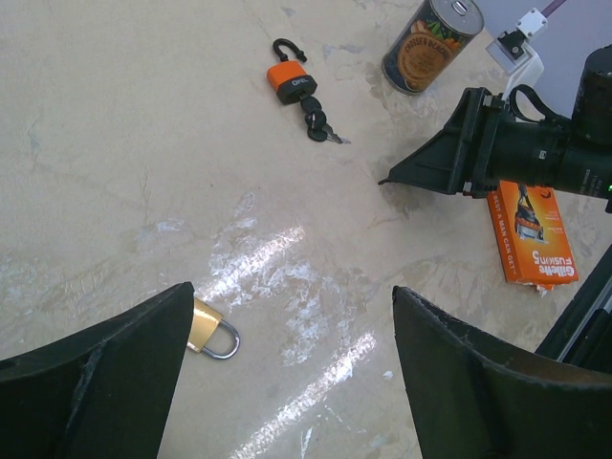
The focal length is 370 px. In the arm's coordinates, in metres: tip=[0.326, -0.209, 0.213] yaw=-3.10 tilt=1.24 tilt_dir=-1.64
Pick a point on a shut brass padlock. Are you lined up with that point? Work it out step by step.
Shut brass padlock: pixel (208, 330)
Spot straight below the gripper: (229, 342)
Gap right in the picture ≈ -0.019 m
Gap up in the picture ≈ 0.008 m
Picture right, in the arm's axes = (cos(yaw), sin(yaw)) = (cos(-3.10), sin(-3.10)) = (-0.999, -0.042)
Picture up, in the arm's axes = (-sin(yaw), cos(yaw)) = (0.042, -0.999)
Move = gap right × picture right + gap up × picture up = -0.019 × (-0.999, -0.042) + 0.008 × (0.042, -0.999) = (0.019, -0.007) m
Goal = tip + move = (0.326, -0.209) + (0.019, -0.007) = (0.345, -0.216) m
Distance to move = √(0.019² + (-0.007)²) = 0.02025 m
Lined up (within 0.02 m)? 0.02025 ≥ 0.02, so no
